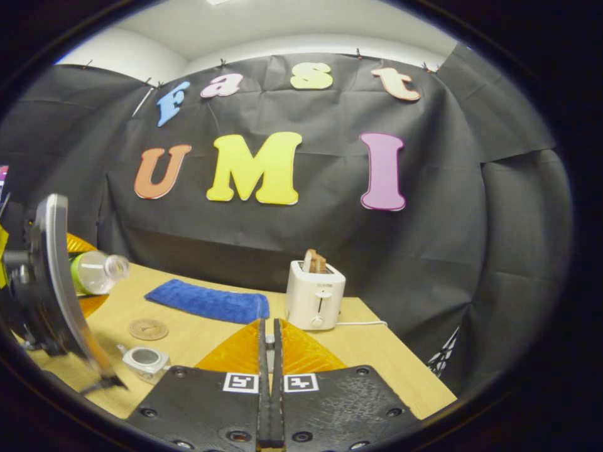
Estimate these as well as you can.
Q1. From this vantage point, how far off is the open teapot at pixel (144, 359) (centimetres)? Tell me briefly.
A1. The camera is 15.2 cm from the open teapot at pixel (144, 359).

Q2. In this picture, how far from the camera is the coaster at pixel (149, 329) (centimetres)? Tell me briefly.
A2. Its depth is about 29.3 cm.

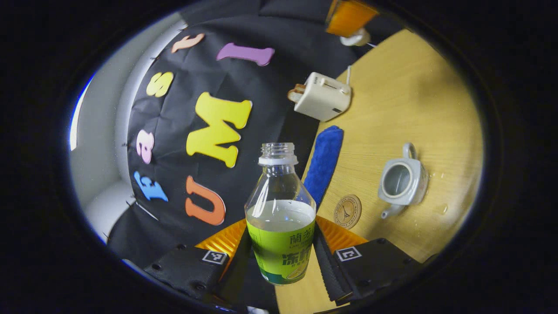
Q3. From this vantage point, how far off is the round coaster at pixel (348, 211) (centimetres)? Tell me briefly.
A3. The camera is 23.6 cm from the round coaster at pixel (348, 211).

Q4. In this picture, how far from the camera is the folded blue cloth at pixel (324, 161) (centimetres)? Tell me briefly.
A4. Its depth is about 39.1 cm.

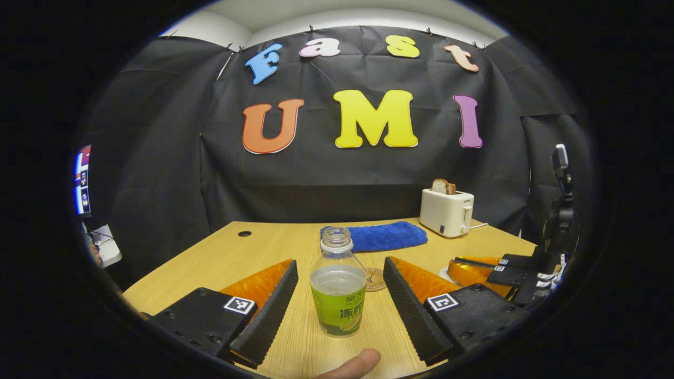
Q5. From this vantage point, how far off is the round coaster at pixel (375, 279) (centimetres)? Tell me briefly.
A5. The camera is 28.9 cm from the round coaster at pixel (375, 279).

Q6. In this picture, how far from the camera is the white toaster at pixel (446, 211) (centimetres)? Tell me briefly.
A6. Its depth is about 46.2 cm.

